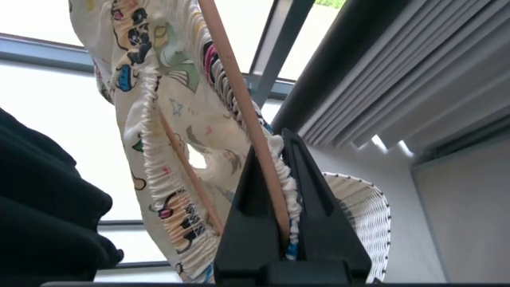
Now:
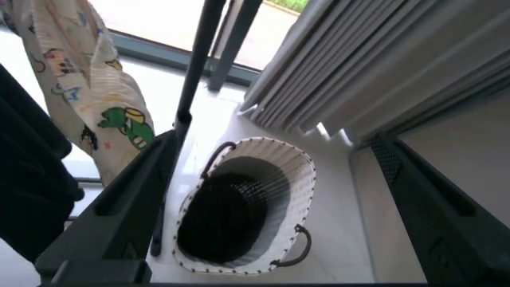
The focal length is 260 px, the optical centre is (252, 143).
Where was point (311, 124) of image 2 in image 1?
[365, 139]
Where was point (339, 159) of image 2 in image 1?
[400, 173]
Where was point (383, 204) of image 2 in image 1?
[462, 227]
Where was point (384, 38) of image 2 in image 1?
[466, 37]
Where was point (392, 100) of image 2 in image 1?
[467, 106]
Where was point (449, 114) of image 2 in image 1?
out of view
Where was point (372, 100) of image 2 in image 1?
[441, 108]
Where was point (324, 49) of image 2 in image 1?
[387, 58]
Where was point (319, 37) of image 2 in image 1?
[382, 45]
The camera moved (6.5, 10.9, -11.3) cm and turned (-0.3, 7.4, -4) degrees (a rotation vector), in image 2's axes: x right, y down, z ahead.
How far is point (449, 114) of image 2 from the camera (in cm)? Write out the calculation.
Match in image 1: out of view, so can't triangulate
Depth by eye ≈ 117.0 cm
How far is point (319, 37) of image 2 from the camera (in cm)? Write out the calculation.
Match in image 1: (382, 45)
Lens distortion: small
Without the rotation = (382, 45) rotated by (0.3, -7.4, 4) degrees = (349, 57)
Parallax in x = 349 − 319 = 30 px
Pixels from centre = 349 − 252 = 97 px
Depth = (focal length × move right − pixels from centre × move ahead) ÷ parallax = (260 × 6.5 − 97 × (-11.3)) ÷ 30 = (1690 − (-1096.1)) ÷ 30 = 2786.1 ÷ 30 = 92.9 cm
